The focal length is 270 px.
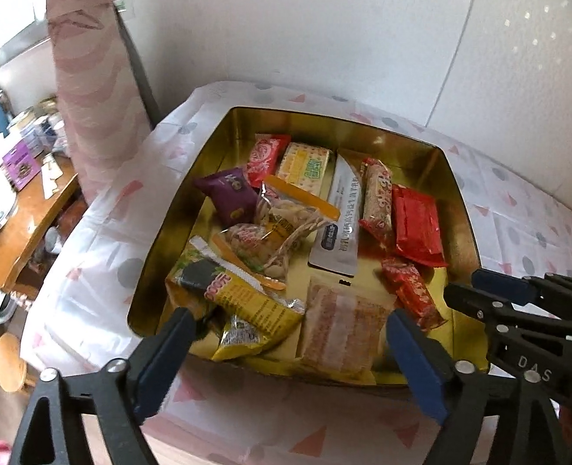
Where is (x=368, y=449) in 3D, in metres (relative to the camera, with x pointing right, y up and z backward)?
(0.063, -0.168, -0.148)

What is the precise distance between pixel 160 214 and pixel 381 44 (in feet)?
1.35

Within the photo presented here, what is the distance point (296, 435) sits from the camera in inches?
6.12

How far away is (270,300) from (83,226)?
0.787 feet

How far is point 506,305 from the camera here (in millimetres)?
102

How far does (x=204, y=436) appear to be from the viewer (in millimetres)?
149

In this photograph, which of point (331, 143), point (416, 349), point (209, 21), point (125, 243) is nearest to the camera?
point (416, 349)

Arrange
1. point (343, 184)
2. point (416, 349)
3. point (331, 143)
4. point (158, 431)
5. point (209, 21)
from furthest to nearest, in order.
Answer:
1. point (209, 21)
2. point (331, 143)
3. point (343, 184)
4. point (158, 431)
5. point (416, 349)

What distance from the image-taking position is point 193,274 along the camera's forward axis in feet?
0.63

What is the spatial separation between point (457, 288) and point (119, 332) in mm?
268

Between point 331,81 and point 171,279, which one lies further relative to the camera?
point 331,81

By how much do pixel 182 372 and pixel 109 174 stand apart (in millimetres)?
357

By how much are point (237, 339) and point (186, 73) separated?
1.734 ft

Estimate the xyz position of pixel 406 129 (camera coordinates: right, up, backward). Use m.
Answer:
(0.208, 0.178, -0.402)

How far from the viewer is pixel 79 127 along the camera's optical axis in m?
0.30

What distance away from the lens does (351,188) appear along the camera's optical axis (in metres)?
0.29

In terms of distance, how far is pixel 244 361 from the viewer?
16.3 cm

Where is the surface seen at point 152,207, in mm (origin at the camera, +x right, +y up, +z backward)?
(-149, 28, -269)

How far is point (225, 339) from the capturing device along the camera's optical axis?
16.8 centimetres

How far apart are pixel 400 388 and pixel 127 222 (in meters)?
0.31

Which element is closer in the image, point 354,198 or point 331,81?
point 354,198

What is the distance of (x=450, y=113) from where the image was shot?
37.9 centimetres

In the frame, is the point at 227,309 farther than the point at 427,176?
No
